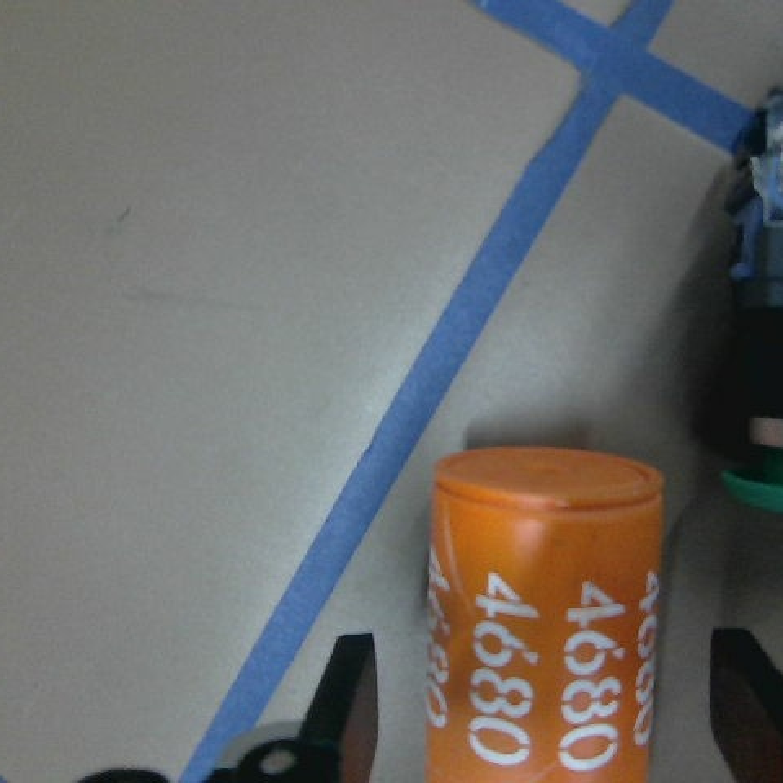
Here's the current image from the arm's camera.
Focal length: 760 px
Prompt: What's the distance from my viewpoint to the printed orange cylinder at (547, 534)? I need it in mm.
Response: 132

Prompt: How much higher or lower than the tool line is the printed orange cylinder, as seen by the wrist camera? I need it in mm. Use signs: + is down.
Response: -36

